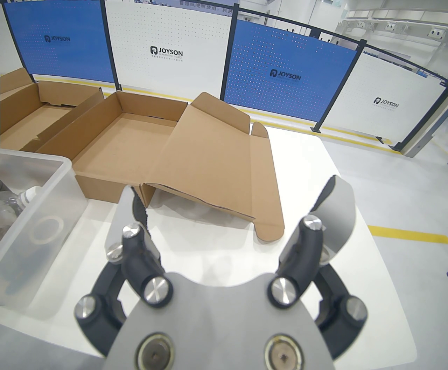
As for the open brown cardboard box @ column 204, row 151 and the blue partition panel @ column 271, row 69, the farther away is the blue partition panel.
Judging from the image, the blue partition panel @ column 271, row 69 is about 1413 mm long.
